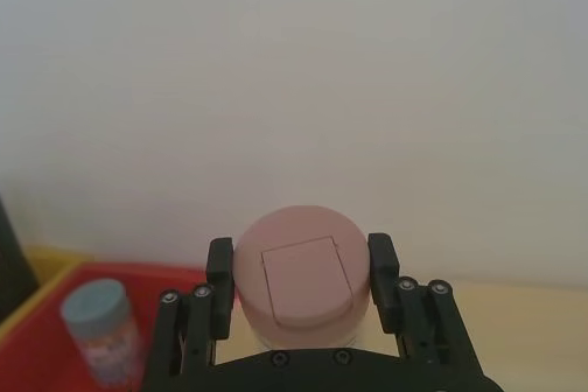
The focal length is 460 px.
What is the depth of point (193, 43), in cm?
33.5
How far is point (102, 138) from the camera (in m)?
0.400
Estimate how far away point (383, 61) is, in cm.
29.1
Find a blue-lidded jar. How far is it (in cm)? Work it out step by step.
Position in the image: (96, 313)
Edges: (86, 284), (125, 386)
Apparent size = sqrt((125 - 86)^2 + (386 - 284)^2) = 109 px
Actual size ≈ 9.2 cm
Depth = focal length * actual size / apparent size = 460 * 9.2 / 109 = 38.8 cm
